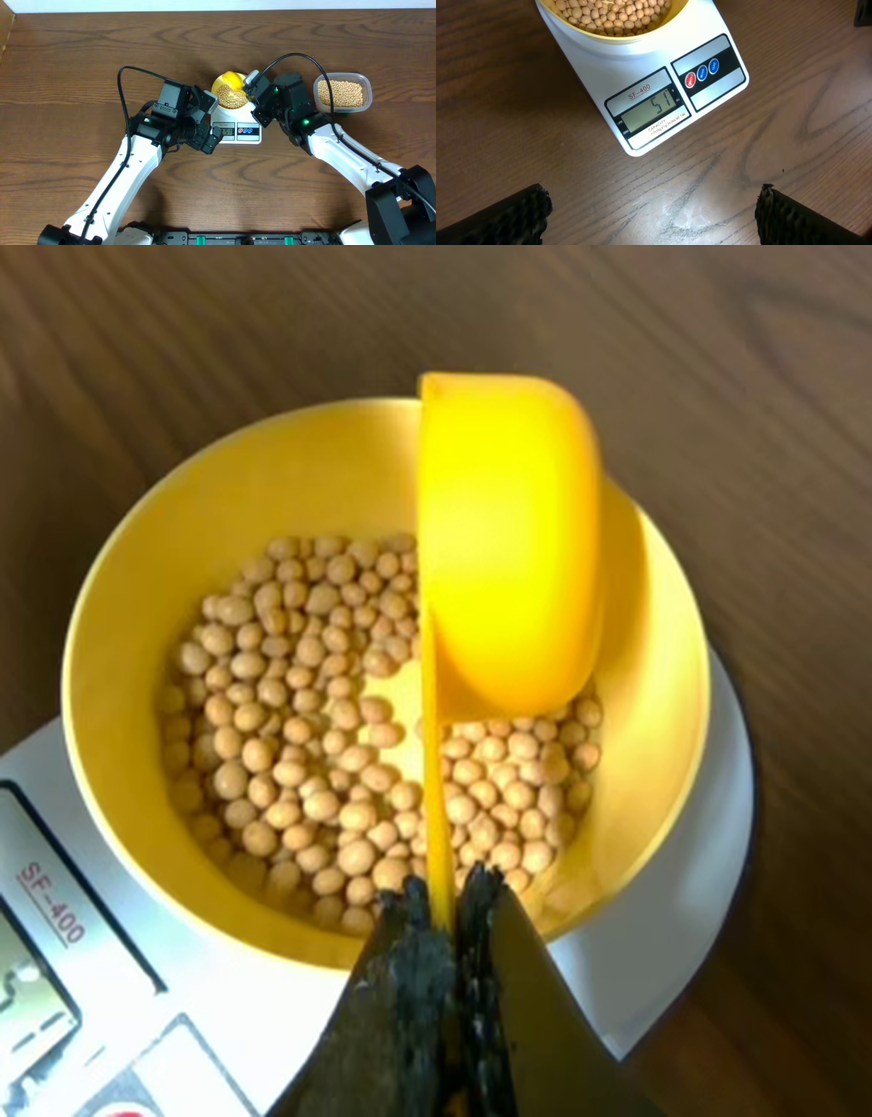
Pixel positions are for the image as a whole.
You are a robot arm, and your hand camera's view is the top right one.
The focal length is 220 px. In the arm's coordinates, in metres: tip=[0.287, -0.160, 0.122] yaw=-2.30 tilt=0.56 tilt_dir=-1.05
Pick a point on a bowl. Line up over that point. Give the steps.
Bowl: at (589, 31)
Spot straight below the gripper: (629, 165)
Error right in the image ≈ -0.036 m
Error up in the image ≈ 0.107 m
Image right, in the arm's axes = (cos(yaw), sin(yaw)) = (cos(-2.30), sin(-2.30)) = (-0.666, -0.746)
Image up, in the arm's axes = (-sin(yaw), cos(yaw)) = (0.746, -0.666)
Move = error right × image right + error up × image up = -0.036 × (-0.666, -0.746) + 0.107 × (0.746, -0.666) = (0.104, -0.044) m
New position = tip + move = (0.287, -0.160) + (0.104, -0.044) = (0.391, -0.204) m
Length of the move = √(0.104² + (-0.044)²) = 0.113 m
Lined up before moving (within 0.02 m)? 0.113 ≥ 0.02, so no
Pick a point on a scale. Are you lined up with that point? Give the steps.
Scale: at (708, 92)
Spot straight below the gripper: (629, 165)
Error right in the image ≈ 0.076 m
Error up in the image ≈ 0.074 m
Image right, in the arm's axes = (cos(yaw), sin(yaw)) = (cos(-2.30), sin(-2.30)) = (-0.666, -0.746)
Image up, in the arm's axes = (-sin(yaw), cos(yaw)) = (0.746, -0.666)
Move = error right × image right + error up × image up = 0.076 × (-0.666, -0.746) + 0.074 × (0.746, -0.666) = (0.005, -0.106) m
New position = tip + move = (0.287, -0.160) + (0.005, -0.106) = (0.292, -0.266) m
Length of the move = √(0.005² + (-0.106)²) = 0.106 m
Lined up (within 0.02 m)? 0.106 ≥ 0.02, so no
